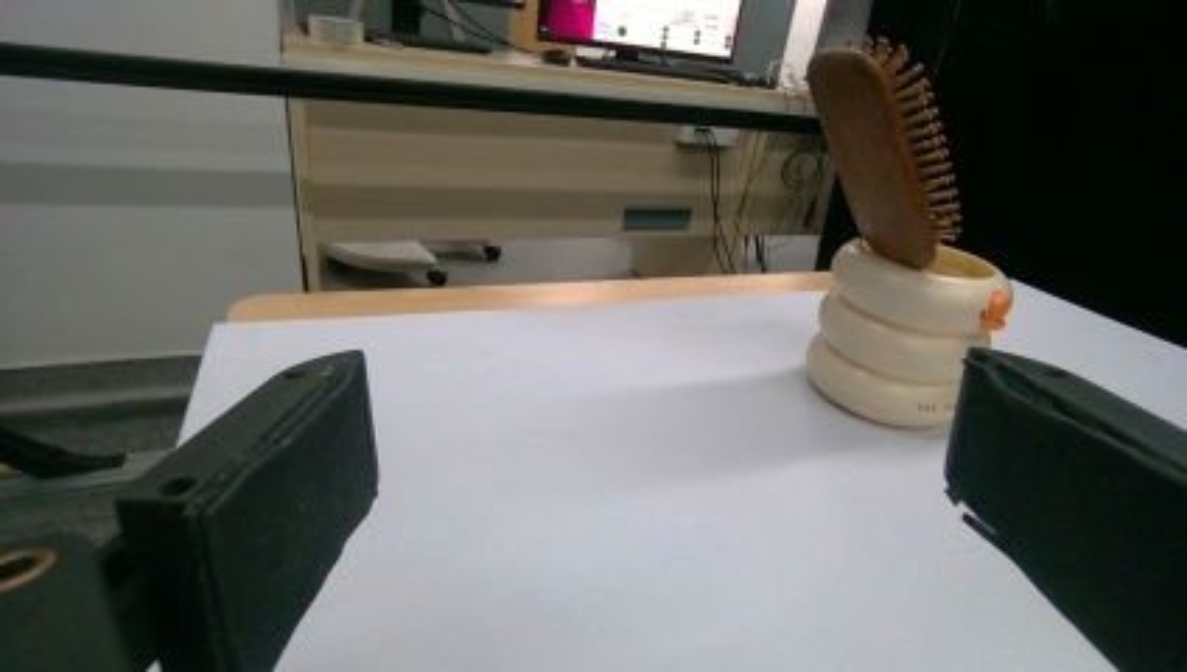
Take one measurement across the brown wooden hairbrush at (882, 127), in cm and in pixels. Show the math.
Physical span ≈ 12.5 cm
Opposite edges: (856, 48), (929, 265)
Span in the image = √((929 − 856)² + (265 − 48)²) = 229 px
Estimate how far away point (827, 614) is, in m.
0.242
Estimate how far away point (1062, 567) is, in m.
0.073
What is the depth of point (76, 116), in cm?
111.4
